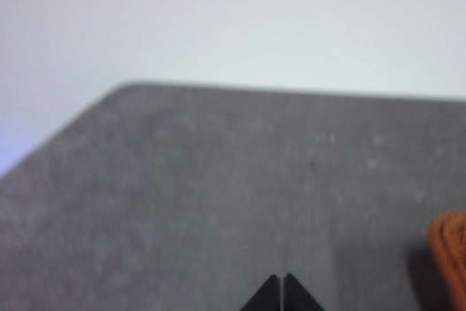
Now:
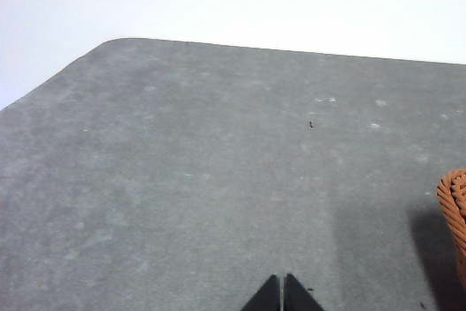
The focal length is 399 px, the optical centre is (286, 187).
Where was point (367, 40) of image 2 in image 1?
[365, 80]
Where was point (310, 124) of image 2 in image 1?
[311, 164]
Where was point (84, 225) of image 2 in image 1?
[101, 266]
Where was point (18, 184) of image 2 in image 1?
[40, 229]
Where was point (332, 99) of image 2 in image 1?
[332, 139]
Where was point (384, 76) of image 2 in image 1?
[381, 113]
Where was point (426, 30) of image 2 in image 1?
[420, 69]
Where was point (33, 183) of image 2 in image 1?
[53, 228]
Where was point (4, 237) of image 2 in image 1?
[28, 281]
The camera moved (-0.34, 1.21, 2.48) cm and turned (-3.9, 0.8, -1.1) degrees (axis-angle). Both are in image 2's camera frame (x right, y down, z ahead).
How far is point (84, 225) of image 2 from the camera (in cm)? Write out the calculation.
Same point in image 1: (101, 266)
Lens distortion: small
Corrected for the turn = (101, 266) rotated by (3.9, -0.8, 1.1) degrees = (95, 235)
Parallax in x = 95 - 84 = 11 px
Pixels from centre = 95 - 286 = -191 px
Depth = (focal length · move right - pixels from centre · move ahead) / parallax = (399 · (-0.34) - (-191) · 2.48) / 11 = (-135.66 - (-473.68)) / 11 = 338.02 / 11 = 30.7 cm
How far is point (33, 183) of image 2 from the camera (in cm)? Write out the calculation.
Same point in image 1: (53, 228)
Lens distortion: small
Corrected for the turn = (53, 228) rotated by (3.9, -0.8, 1.1) degrees = (46, 196)
Parallax in x = 46 - 33 = 13 px
Pixels from centre = 46 - 286 = -240 px
Depth = (focal length · move right - pixels from centre · move ahead) / parallax = (399 · (-0.34) - (-240) · 2.48) / 13 = (-135.66 - (-595.2)) / 13 = 459.54 / 13 = 35.3 cm
